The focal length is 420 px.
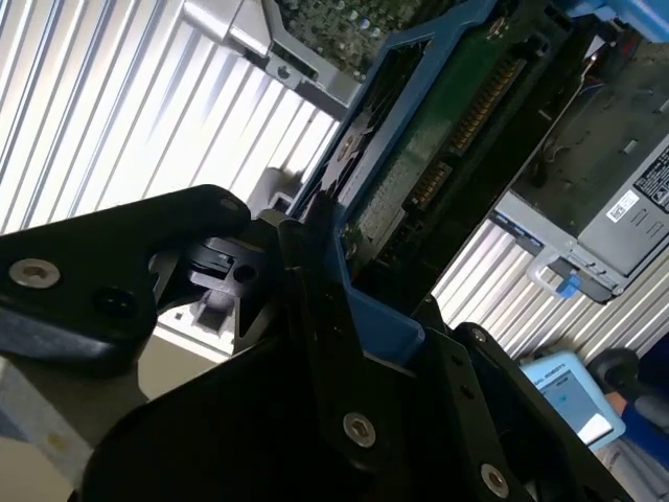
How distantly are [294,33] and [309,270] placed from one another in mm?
371

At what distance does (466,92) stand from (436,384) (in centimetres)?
7.6

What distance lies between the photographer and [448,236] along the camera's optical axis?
0.115 m

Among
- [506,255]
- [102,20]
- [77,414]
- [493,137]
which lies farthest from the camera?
[506,255]

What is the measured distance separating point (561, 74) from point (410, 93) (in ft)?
0.152

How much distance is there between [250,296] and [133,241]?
36 millimetres

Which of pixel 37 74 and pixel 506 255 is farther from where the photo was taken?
pixel 506 255

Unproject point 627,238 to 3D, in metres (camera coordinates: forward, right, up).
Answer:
(0.343, 0.247, 0.009)

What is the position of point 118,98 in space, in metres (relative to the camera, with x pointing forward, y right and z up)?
(0.430, -0.225, 0.158)

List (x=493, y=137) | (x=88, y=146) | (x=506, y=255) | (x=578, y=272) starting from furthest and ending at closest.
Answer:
(x=506, y=255) → (x=88, y=146) → (x=578, y=272) → (x=493, y=137)

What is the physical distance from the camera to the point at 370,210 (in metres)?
0.131

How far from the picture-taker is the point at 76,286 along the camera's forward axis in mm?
68

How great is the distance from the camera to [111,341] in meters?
0.063

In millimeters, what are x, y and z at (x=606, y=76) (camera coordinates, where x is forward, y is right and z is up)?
(399, 267, 168)

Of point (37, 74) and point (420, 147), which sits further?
point (37, 74)

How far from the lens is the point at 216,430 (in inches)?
2.52

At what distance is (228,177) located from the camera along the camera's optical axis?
468 millimetres

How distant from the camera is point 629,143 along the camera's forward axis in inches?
13.60

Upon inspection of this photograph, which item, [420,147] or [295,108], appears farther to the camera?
[295,108]

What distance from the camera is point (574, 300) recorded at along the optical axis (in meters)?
0.551

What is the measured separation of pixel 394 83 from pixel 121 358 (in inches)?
5.70

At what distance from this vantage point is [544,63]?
0.342ft

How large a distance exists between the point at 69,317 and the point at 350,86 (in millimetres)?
260
